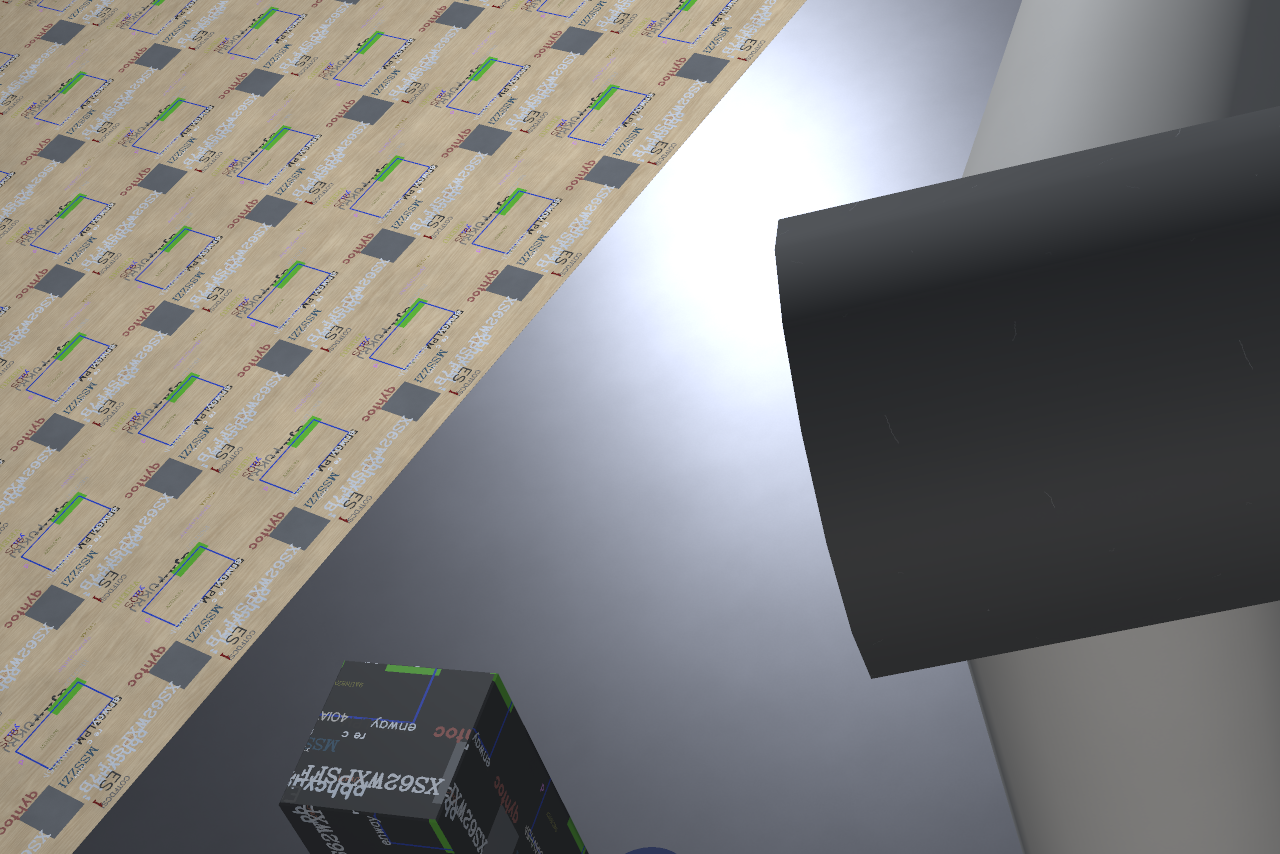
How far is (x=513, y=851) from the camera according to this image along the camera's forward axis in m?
0.938

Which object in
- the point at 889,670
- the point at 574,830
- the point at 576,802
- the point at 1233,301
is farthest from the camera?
the point at 576,802

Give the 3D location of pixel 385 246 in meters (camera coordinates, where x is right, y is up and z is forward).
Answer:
(-0.295, 0.209, 2.795)

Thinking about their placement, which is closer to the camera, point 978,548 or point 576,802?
point 978,548

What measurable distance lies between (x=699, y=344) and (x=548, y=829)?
1.387ft

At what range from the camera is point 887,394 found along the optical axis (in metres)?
0.477

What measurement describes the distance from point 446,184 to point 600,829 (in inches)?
70.90

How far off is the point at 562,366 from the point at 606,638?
204mm

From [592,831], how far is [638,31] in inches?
76.85

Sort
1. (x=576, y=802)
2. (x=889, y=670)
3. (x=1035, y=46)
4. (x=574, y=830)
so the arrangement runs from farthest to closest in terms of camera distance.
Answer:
(x=576, y=802) > (x=574, y=830) > (x=1035, y=46) > (x=889, y=670)

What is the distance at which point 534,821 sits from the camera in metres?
0.955

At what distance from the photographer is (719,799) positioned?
1114 mm

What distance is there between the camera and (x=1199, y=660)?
53.1 centimetres

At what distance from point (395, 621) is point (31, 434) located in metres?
1.592

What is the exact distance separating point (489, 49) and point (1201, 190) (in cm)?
258.4

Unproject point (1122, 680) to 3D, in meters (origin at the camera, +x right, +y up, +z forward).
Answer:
(0.106, -0.056, 0.532)

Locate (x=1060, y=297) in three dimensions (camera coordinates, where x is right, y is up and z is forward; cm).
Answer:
(8.3, 2.6, 47.5)

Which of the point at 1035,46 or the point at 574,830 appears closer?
the point at 1035,46

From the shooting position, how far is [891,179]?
1381mm

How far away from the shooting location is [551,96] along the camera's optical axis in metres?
2.909

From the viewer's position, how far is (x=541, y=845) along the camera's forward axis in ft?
3.154

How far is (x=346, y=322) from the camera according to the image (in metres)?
2.719

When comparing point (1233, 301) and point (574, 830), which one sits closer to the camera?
point (1233, 301)
